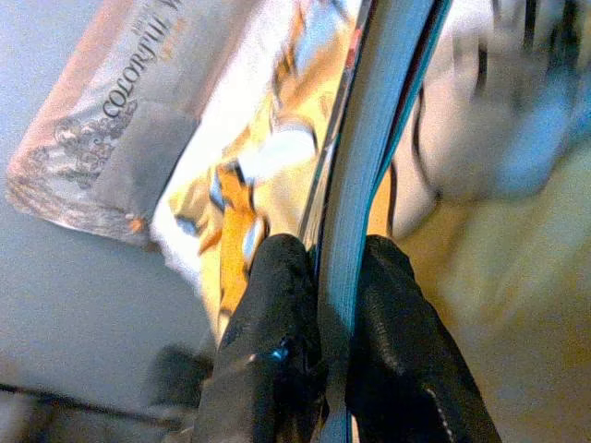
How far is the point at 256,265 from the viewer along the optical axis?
0.258ft

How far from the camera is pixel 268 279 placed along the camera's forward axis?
71 millimetres

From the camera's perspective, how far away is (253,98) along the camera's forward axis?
0.69m

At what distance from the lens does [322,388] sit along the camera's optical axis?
0.07 meters

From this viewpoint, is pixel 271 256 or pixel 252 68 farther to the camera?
pixel 252 68

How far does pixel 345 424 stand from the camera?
0.239 ft

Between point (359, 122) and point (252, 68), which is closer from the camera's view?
point (359, 122)

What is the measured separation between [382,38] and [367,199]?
2.8cm

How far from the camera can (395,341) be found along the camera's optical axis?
62 mm

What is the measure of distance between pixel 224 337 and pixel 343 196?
0.03 m

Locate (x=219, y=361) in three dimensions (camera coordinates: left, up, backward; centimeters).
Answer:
(1.3, -2.4, -6.3)

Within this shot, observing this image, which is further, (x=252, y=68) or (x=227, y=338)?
(x=252, y=68)

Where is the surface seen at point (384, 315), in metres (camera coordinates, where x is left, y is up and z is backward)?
(-0.015, -0.017, -0.066)

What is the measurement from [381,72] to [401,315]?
0.04m

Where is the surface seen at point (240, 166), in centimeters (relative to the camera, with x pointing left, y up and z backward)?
(5.5, 5.1, -36.2)

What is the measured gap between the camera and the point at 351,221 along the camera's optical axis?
7.0cm

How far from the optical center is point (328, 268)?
72 mm

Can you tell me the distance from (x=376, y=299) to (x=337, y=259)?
1.0cm

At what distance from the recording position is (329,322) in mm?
73

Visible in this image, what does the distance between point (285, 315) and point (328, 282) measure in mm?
12
